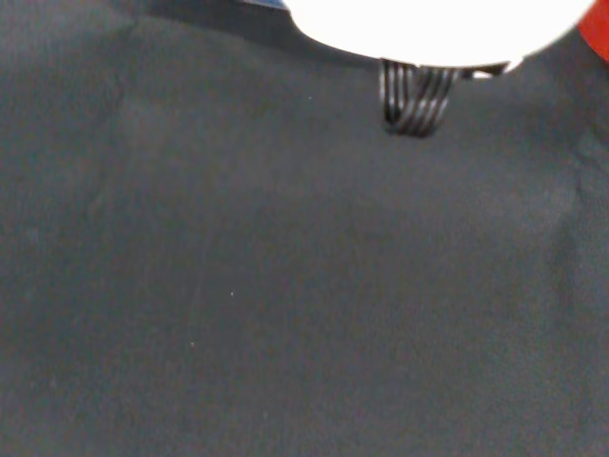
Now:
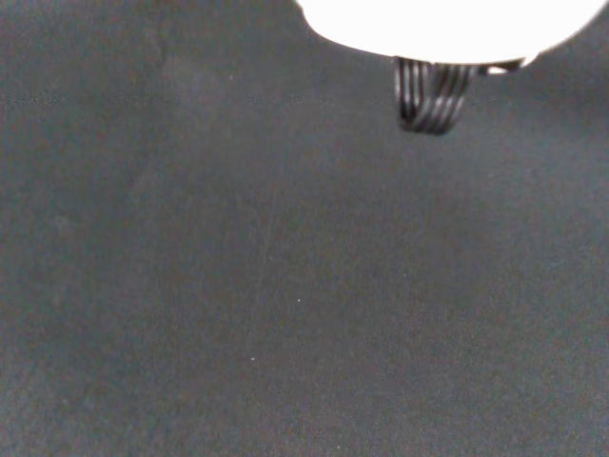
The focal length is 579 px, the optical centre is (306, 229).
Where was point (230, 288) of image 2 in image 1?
[175, 285]
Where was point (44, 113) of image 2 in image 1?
[20, 145]
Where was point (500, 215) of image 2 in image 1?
[401, 220]
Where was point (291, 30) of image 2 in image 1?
[228, 74]
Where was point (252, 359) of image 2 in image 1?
[191, 343]
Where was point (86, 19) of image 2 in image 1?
[56, 68]
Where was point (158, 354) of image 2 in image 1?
[112, 341]
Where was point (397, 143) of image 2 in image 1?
[316, 163]
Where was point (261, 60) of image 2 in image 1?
[202, 98]
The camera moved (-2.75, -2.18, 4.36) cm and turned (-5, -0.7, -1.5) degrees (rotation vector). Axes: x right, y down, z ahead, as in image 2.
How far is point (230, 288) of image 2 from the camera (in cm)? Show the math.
In image 1: (175, 285)
Lens distortion: small
Corrected for the turn = (175, 285) rotated by (5, 0.7, 1.5) degrees = (182, 231)
Parallax in y = 231 − 288 = -57 px
Pixels from centre = 231 − 229 = 2 px
Depth = (focal length × move down − pixels from centre × move ahead) / parallax = (579 × (-2.18) − 2 × 4.36) / (-57) = (-1262.22 − 8.72) / (-57) = -1270.94 / (-57) = 22.3 cm
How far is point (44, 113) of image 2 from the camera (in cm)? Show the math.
In image 1: (20, 145)
Lens distortion: small
Corrected for the turn = (20, 145) rotated by (5, 0.7, 1.5) degrees = (27, 86)
Parallax in y = 86 − 113 = -27 px
Pixels from centre = 86 − 229 = -143 px
Depth = (focal length × move down − pixels from centre × move ahead) / parallax = (579 × (-2.18) − (-143) × 4.36) / (-27) = (-1262.22 − (-623.48)) / (-27) = -638.74 / (-27) = 23.7 cm
